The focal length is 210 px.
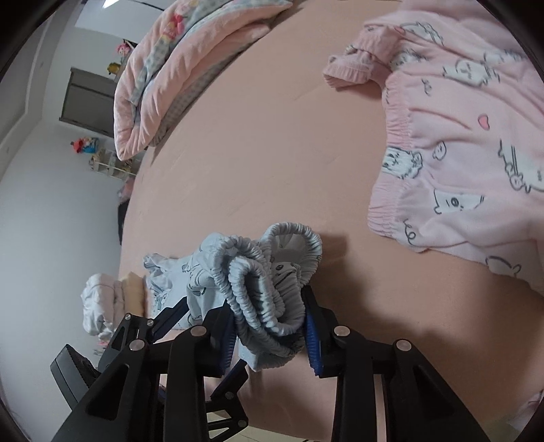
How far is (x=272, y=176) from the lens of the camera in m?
0.238

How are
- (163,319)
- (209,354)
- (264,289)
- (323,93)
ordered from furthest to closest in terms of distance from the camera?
1. (323,93)
2. (163,319)
3. (264,289)
4. (209,354)

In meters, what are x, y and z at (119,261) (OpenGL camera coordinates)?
(-1.899, -0.315, -2.124)

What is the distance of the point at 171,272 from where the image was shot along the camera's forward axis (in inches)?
11.99

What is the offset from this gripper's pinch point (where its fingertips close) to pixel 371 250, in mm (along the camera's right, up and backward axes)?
(74, 26, -12)

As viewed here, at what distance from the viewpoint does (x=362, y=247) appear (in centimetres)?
14.7

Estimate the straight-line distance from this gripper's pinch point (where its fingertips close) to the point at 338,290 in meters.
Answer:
0.057

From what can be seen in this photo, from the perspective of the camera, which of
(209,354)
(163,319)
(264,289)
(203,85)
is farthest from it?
(203,85)

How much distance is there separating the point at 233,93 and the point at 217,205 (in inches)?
12.62

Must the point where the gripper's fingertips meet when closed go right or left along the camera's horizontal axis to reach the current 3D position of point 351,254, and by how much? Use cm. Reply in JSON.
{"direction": "right", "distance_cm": 6.1}

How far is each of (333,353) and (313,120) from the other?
0.231m

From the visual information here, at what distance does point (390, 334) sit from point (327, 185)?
136mm

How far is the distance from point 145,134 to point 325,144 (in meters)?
0.985

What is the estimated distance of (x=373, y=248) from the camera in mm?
140

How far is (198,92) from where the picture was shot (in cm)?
70.4

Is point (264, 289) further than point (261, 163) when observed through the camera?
No

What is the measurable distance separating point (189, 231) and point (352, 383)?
0.367m

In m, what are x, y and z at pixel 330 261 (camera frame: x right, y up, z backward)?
(0.048, -0.020, -0.162)

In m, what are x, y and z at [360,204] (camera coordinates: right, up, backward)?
(0.072, 0.025, -0.155)

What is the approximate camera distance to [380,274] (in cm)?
13.3

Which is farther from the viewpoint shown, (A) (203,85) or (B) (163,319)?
(A) (203,85)

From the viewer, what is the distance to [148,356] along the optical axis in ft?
0.198

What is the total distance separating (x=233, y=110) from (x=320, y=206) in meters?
0.338

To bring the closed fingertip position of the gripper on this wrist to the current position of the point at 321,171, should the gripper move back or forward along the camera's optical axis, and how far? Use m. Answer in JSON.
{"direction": "forward", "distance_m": 0.059}

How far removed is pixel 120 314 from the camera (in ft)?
1.328

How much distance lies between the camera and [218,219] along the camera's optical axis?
301 mm

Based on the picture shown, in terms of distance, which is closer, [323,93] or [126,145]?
[323,93]
